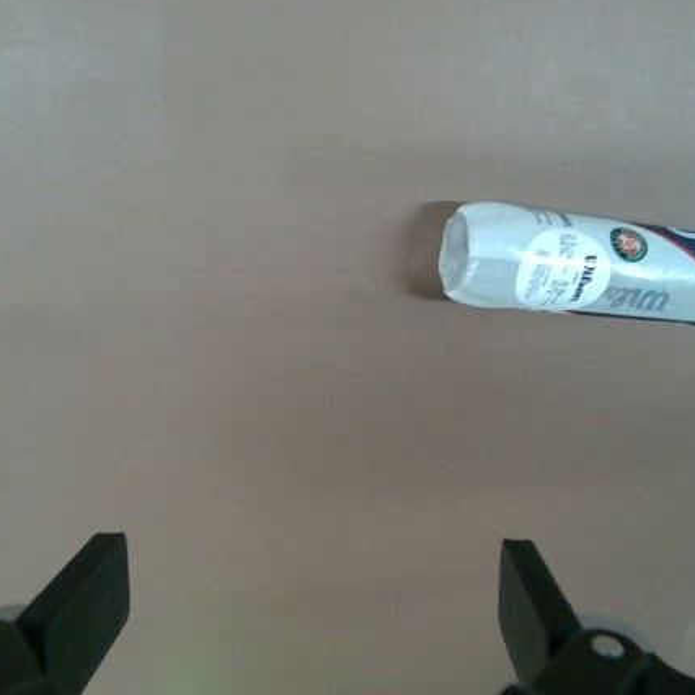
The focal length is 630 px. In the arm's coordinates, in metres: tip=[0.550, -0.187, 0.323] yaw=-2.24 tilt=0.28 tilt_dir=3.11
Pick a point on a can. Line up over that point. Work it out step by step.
Can: at (591, 261)
Going straight down, the gripper lands at: (266, 288)
Error right in the image ≈ 0.220 m
Error up in the image ≈ 0.023 m
Image right, in the arm's axes = (cos(yaw), sin(yaw)) = (cos(-2.24), sin(-2.24)) = (-0.620, -0.784)
Image up, in the arm's axes = (-sin(yaw), cos(yaw)) = (0.784, -0.620)
Move = error right × image right + error up × image up = 0.220 × (-0.620, -0.784) + 0.023 × (0.784, -0.620) = (-0.118, -0.187) m
New position = tip + move = (0.550, -0.187) + (-0.118, -0.187) = (0.432, -0.374) m
Length of the move = √((-0.118)² + (-0.187)²) = 0.221 m
Lined up to begin with (within 0.02 m)? 0.221 ≥ 0.02, so no
